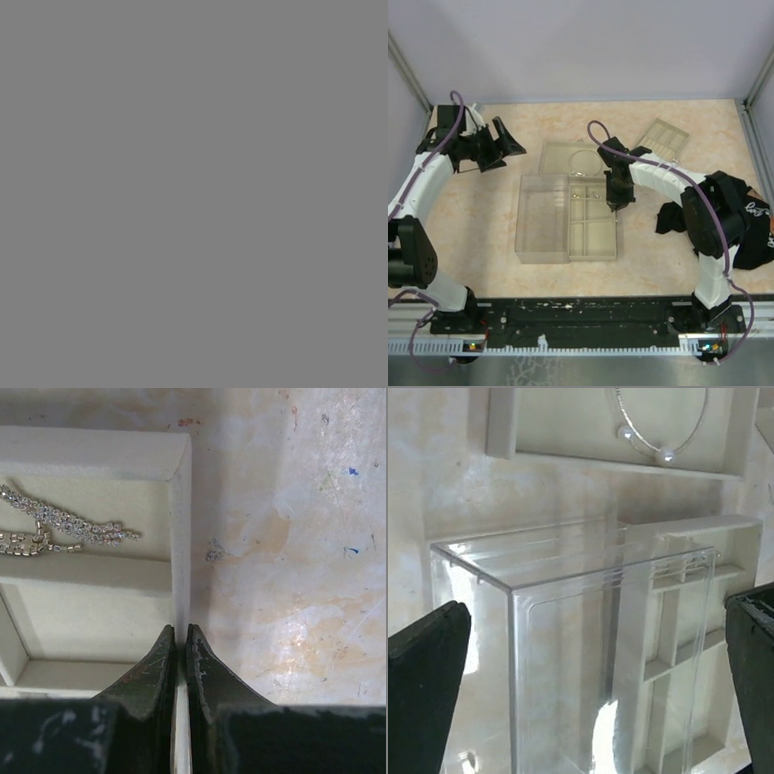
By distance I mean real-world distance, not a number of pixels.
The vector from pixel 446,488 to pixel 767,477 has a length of 33.0 centimetres.
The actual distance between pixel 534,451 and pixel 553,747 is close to 23.1 centimetres.
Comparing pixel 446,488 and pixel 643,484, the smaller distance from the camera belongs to pixel 446,488.
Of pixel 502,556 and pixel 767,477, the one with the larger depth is pixel 767,477.
